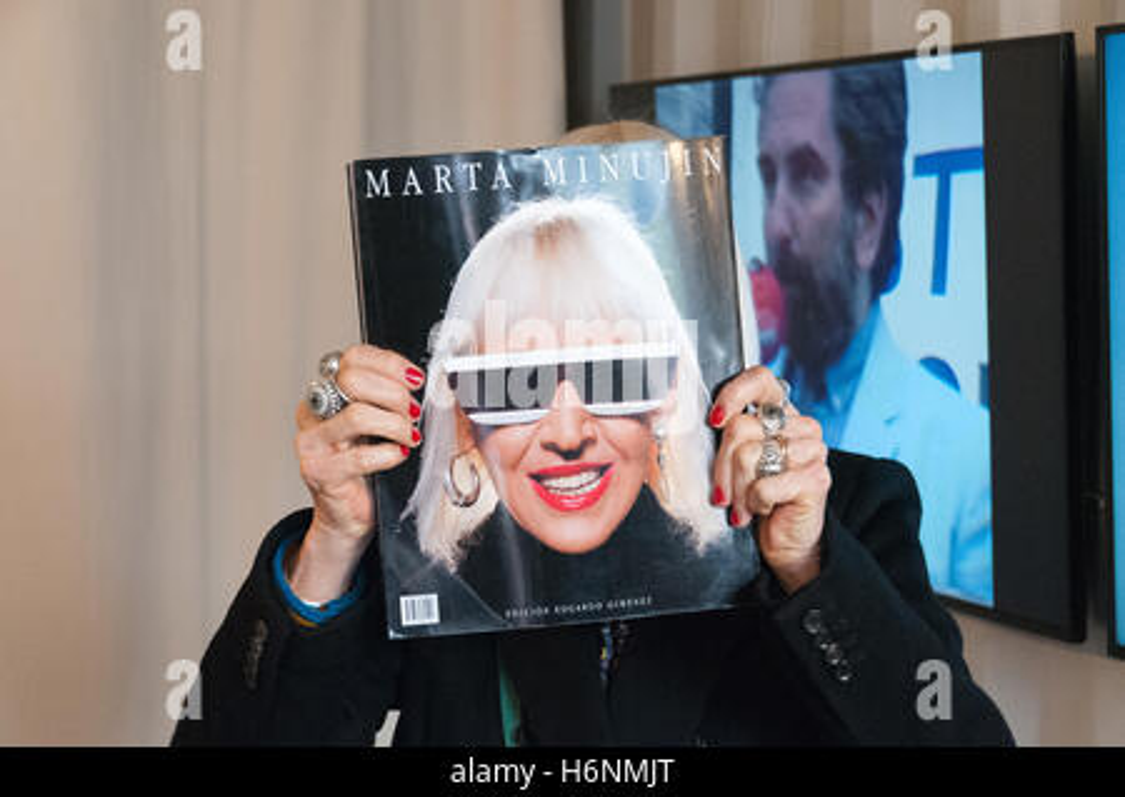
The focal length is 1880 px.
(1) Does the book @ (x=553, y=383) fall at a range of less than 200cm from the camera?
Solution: yes
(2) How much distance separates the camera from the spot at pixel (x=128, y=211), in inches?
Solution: 83.1in
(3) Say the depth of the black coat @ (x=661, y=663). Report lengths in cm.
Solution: 128.0cm
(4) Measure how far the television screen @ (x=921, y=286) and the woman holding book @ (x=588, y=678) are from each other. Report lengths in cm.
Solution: 69.8cm
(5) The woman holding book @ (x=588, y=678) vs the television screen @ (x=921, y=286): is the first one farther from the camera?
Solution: no
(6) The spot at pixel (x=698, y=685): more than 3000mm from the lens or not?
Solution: no
